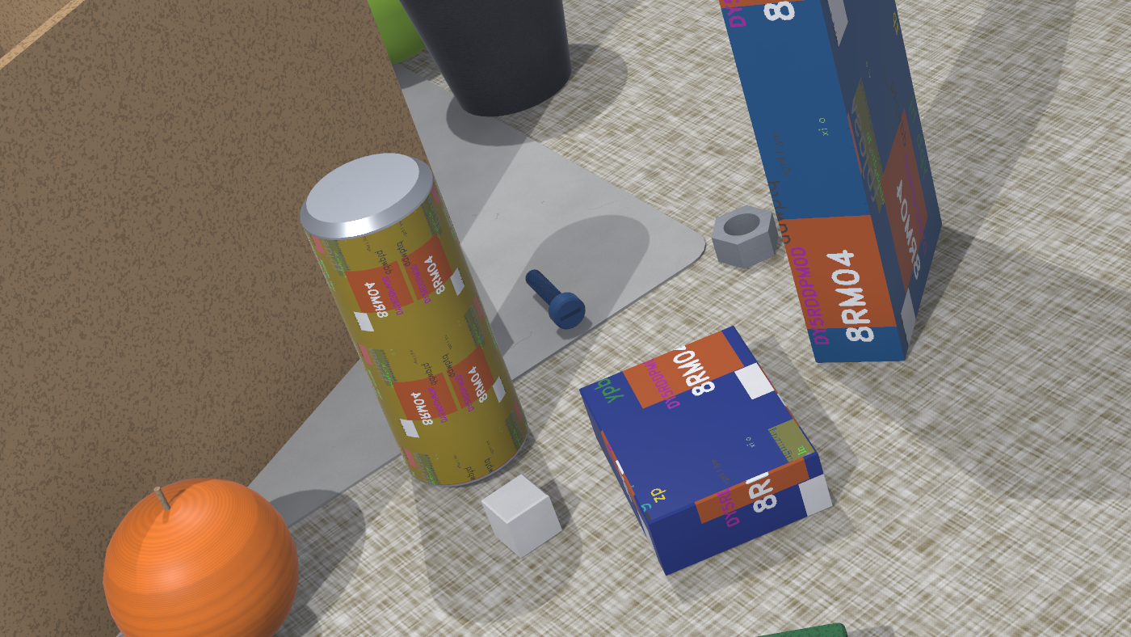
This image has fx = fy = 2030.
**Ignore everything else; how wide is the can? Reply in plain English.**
About 5.2 centimeters.

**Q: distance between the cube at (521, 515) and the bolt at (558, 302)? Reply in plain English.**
approx 13.8 centimeters

